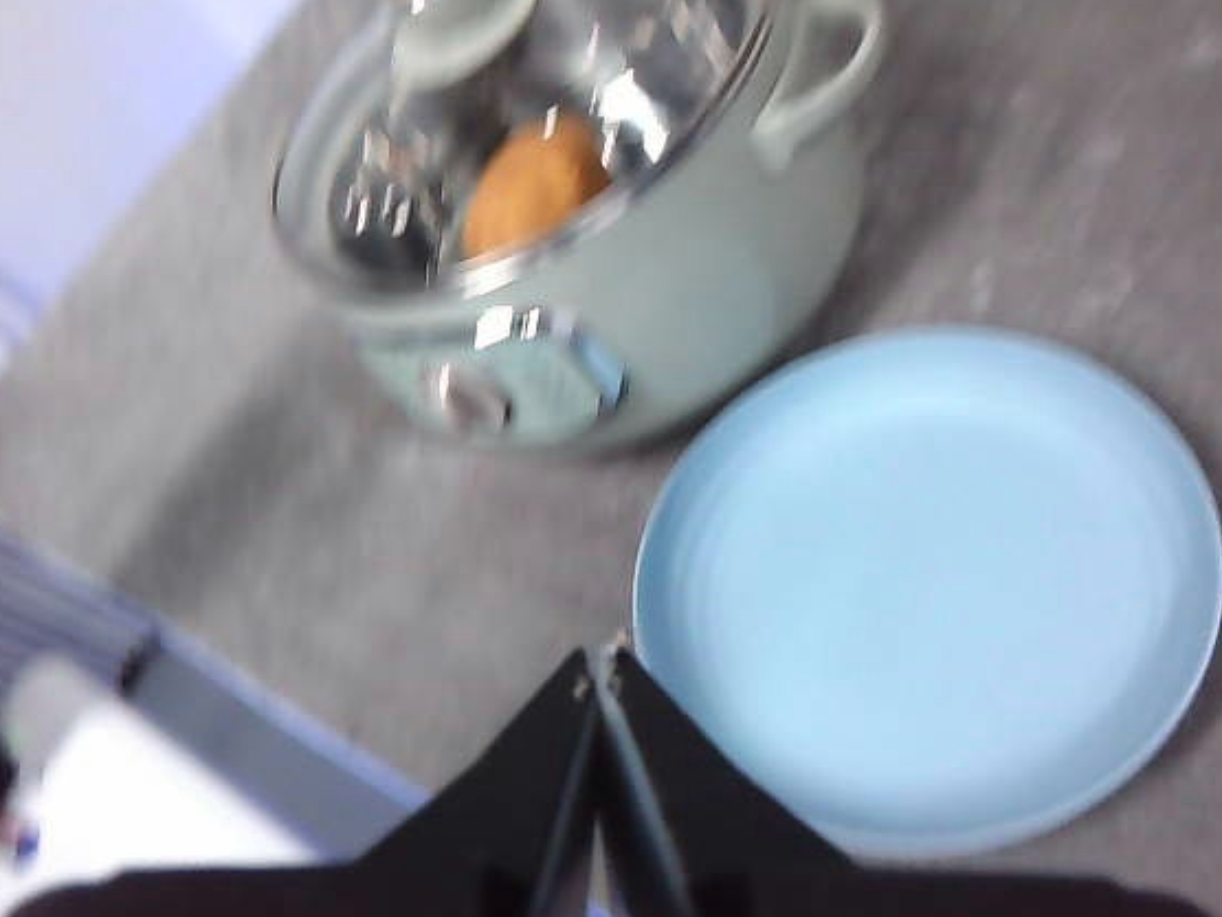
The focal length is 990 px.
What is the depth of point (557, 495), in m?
0.47
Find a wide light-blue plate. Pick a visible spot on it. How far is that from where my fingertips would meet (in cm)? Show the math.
Where the fingertips would meet: at (599, 674), depth ≈ 13.4 cm
Wide light-blue plate: at (930, 572), depth ≈ 36.4 cm
Ahead = object depth - fingertip depth = 36.4 - 13.4 = 23.0 cm
Right of the fingertips ≈ 12.1 cm
Down from the fingertips ≈ 0.7 cm
Total distance = sqrt(ahead^2 + right^2 + down^2) = sqrt(23.0^2 + 12.1^2 + 0.7^2) = 26.0 cm
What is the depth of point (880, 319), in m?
0.44
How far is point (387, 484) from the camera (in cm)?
52.6
